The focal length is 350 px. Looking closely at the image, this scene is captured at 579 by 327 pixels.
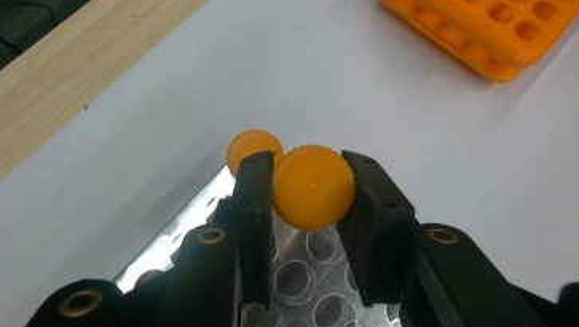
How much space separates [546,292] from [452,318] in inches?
9.37

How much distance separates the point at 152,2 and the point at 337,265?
0.287 m

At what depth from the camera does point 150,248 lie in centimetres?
22.8

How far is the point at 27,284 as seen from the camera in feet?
0.721

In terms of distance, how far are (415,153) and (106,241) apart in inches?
8.95

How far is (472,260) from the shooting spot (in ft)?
0.219

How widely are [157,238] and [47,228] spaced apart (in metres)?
0.078

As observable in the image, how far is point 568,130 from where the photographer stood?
0.881 feet

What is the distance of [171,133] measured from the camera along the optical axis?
0.253 metres

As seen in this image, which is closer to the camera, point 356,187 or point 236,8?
point 356,187

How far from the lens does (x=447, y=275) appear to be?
0.062m

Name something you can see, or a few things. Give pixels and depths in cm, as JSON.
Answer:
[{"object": "orange cap", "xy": [313, 189], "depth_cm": 8.9}]

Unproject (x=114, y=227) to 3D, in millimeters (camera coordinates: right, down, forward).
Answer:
(-121, 44, 233)

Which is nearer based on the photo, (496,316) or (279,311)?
(496,316)

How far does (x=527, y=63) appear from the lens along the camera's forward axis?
23.2 centimetres

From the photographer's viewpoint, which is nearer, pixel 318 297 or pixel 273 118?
pixel 318 297

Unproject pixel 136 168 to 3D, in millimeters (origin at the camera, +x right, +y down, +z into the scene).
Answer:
(-111, 3, 244)

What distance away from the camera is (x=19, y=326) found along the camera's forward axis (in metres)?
0.213
